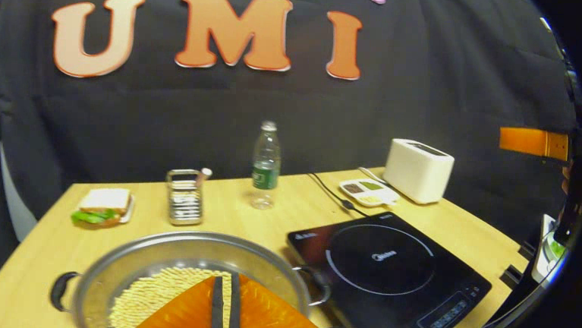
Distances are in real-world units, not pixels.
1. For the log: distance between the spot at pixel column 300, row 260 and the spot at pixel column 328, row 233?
Looks like 9.1cm.
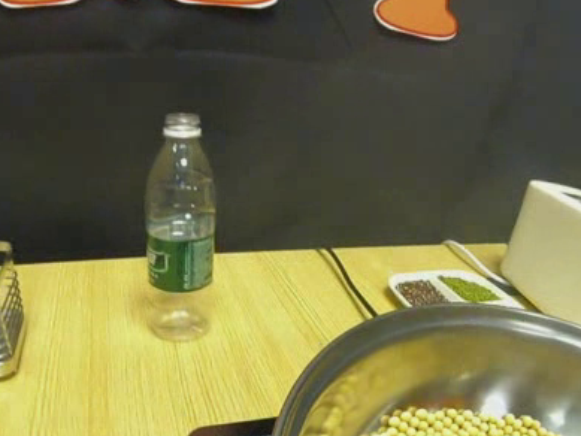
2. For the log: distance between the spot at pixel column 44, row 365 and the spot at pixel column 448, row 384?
Looks like 33.3cm.
